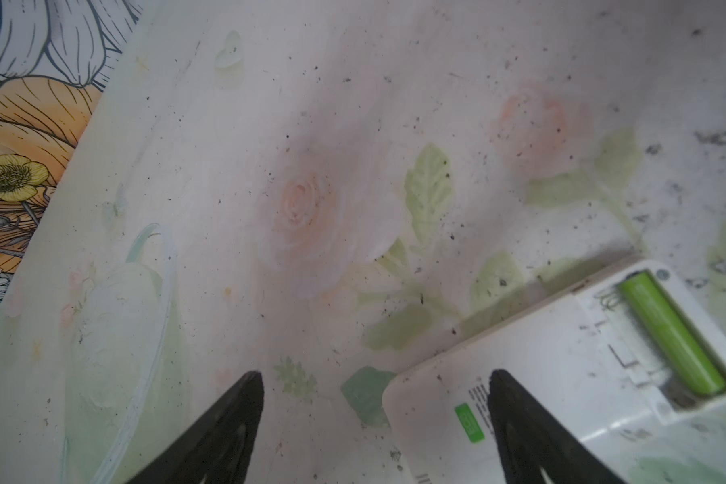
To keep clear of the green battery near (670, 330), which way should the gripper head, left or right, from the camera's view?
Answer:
Left
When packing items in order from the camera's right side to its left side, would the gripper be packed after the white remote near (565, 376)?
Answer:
Yes
